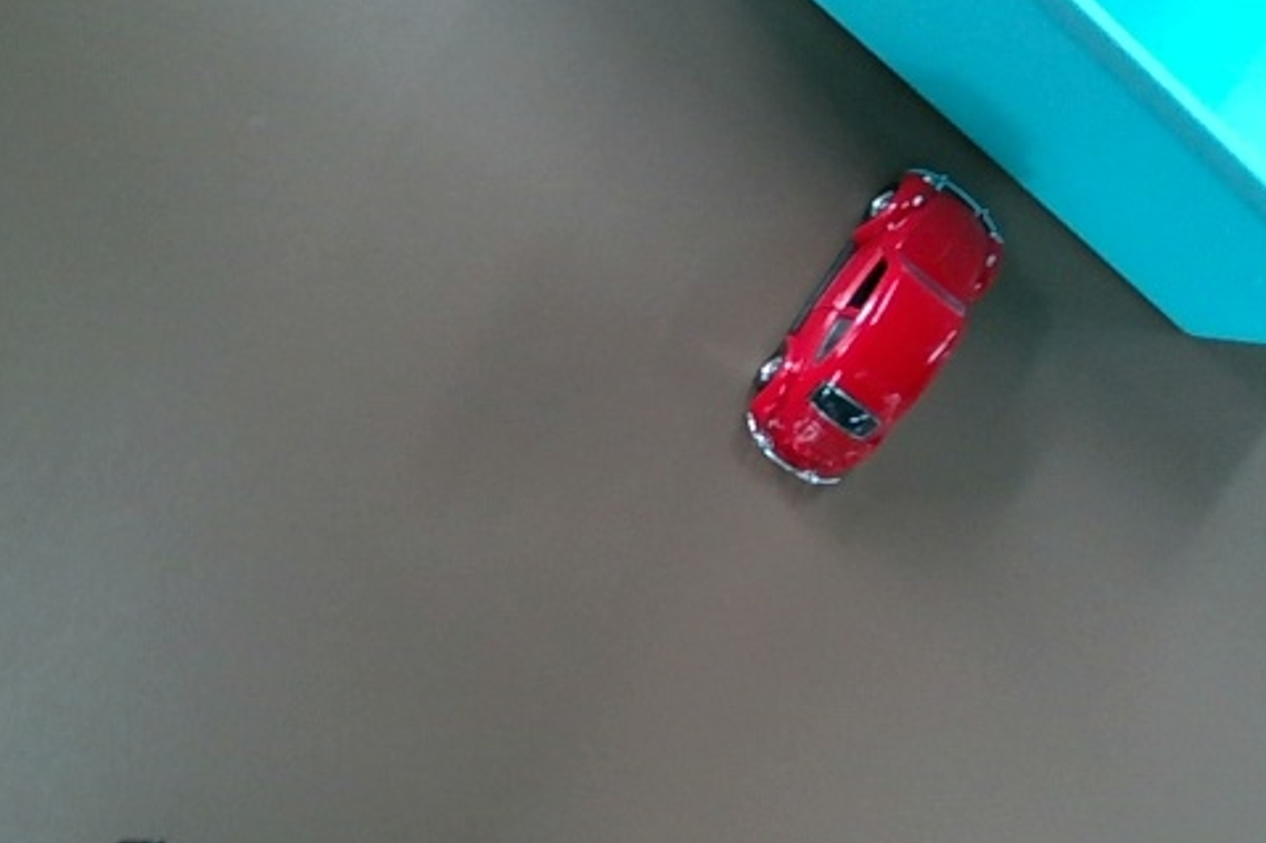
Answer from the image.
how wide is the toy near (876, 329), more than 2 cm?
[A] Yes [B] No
[A]
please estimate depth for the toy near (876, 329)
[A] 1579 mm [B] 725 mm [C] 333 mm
[C]
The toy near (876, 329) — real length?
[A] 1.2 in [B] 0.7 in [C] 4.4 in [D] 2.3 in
[C]
